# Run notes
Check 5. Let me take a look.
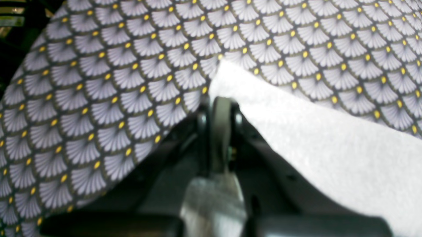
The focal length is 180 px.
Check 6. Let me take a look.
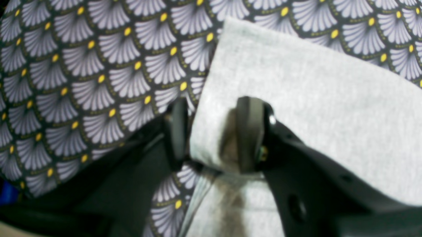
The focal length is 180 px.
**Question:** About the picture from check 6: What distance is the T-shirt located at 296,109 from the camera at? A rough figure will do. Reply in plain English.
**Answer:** The T-shirt located at 296,109 has a depth from the camera of 0.13 m.

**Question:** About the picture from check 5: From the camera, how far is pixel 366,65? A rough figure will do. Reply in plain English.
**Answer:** The image puts pixel 366,65 at a depth of 0.18 m.

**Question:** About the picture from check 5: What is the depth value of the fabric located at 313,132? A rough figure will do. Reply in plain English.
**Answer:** Relative to the camera, the fabric located at 313,132 sits at a depth of 0.15 m.

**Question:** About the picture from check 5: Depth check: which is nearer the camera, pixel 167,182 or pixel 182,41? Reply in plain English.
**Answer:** Between pixel 167,182 and pixel 182,41, the one closer to the camera is pixel 167,182.

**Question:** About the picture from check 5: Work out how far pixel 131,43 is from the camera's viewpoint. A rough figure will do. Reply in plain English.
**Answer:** Pixel 131,43 appears at a camera distance of 0.19 m.

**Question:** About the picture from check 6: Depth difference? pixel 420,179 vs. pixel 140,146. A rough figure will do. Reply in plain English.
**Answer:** From the viewpoint, pixel 420,179 is farther than pixel 140,146 by approximately 0.05 m.

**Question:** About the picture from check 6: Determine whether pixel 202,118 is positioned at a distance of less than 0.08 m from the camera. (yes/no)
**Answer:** No.

